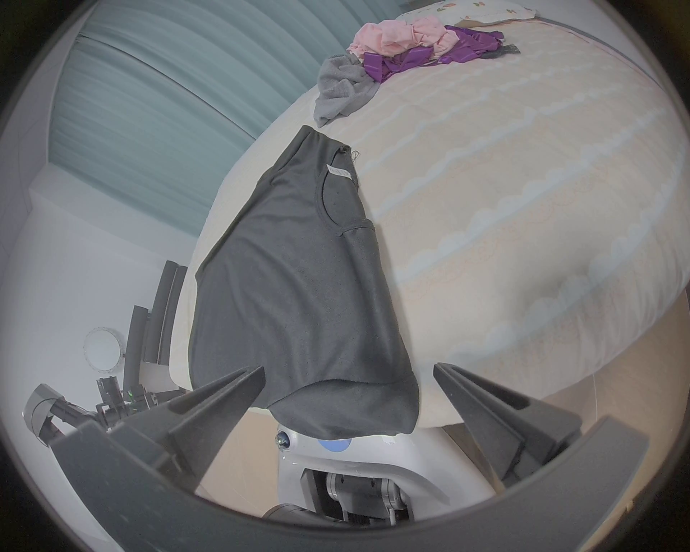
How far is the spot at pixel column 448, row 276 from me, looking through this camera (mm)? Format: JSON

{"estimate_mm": 127}

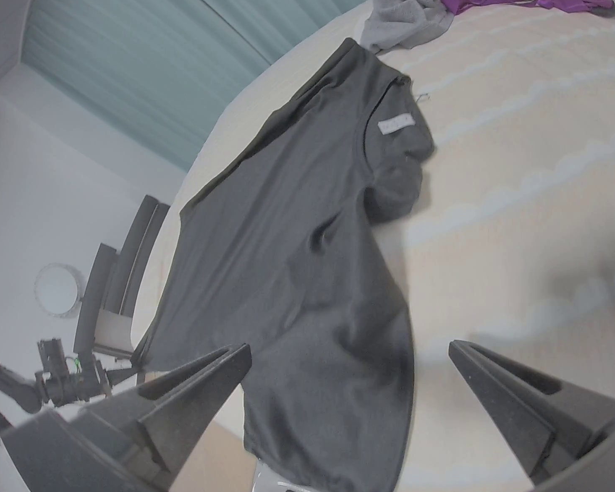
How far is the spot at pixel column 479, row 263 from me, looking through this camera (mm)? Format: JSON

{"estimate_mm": 102}

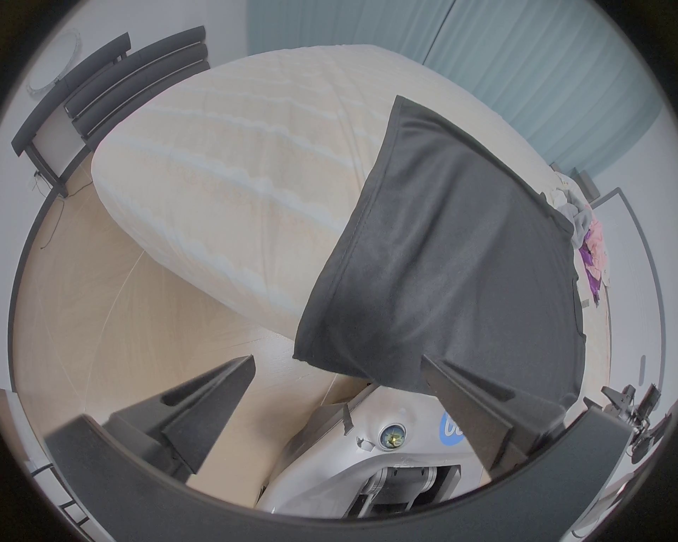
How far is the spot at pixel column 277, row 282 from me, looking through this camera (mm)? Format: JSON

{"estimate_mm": 136}

